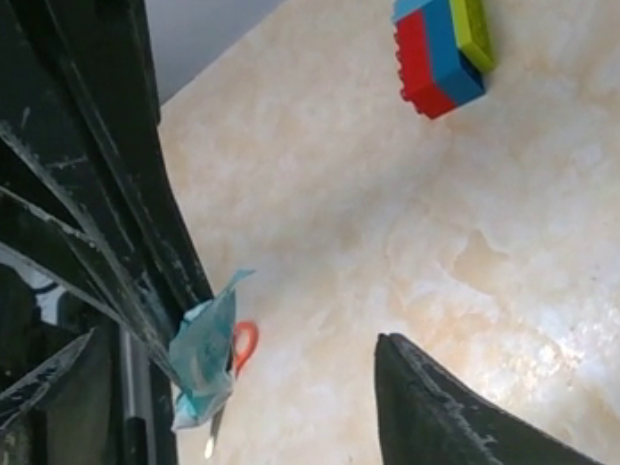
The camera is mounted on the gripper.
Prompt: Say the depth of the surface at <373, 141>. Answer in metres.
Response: 0.522 metres.

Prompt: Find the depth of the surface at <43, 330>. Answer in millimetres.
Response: 560 millimetres.

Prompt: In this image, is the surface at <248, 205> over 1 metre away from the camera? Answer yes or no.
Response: No.

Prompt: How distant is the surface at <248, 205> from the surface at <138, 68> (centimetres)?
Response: 42.0 centimetres.

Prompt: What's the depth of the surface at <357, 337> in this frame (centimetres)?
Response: 46.5 centimetres.

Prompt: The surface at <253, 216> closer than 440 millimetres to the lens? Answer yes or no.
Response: No.

